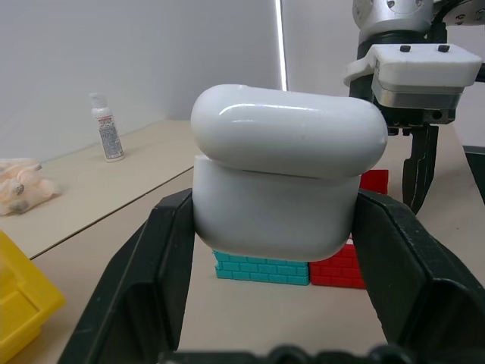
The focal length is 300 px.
What gripper opening do I need for the white case at (x=283, y=178) in cm? Answer: 4.8
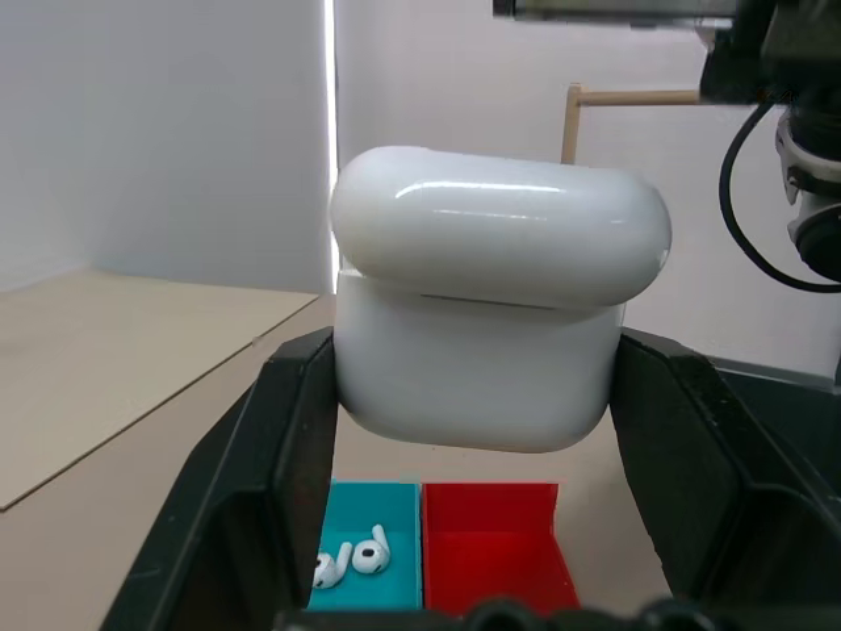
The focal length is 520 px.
What gripper opening do I need for the case at (x=493, y=296) in cm? Answer: 4.8
